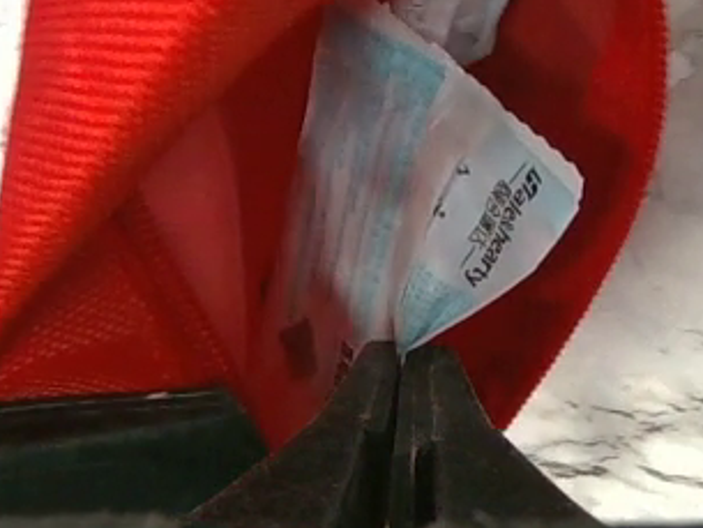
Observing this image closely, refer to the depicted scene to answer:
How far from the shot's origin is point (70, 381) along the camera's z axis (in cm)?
11.7

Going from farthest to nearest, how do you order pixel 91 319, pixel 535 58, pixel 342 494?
pixel 535 58 > pixel 91 319 > pixel 342 494

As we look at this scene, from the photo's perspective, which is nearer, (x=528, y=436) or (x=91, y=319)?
(x=91, y=319)

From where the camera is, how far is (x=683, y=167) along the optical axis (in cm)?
16.5

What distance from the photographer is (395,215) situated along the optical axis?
0.131 m

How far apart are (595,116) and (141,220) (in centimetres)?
6.7

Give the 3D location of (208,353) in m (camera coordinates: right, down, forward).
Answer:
(-0.019, 0.012, 0.127)

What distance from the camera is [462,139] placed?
12.1 cm

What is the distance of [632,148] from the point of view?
131 mm

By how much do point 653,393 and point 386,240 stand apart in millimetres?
91

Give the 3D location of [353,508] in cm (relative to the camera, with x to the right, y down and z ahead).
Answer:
(0.0, 2.2, 8.3)

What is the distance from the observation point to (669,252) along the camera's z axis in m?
0.176

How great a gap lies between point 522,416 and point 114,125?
158 mm

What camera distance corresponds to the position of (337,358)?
141mm

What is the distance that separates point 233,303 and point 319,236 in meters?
0.019

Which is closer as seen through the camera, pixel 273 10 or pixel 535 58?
pixel 273 10

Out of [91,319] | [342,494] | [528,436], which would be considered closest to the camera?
[342,494]

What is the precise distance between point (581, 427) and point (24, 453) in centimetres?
13.8

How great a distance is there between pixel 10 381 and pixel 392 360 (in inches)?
2.02

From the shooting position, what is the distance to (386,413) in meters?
0.111

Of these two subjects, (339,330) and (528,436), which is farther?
(528,436)

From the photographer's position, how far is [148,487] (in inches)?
4.86

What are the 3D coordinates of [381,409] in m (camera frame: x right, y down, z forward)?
(0.004, 0.018, 0.112)
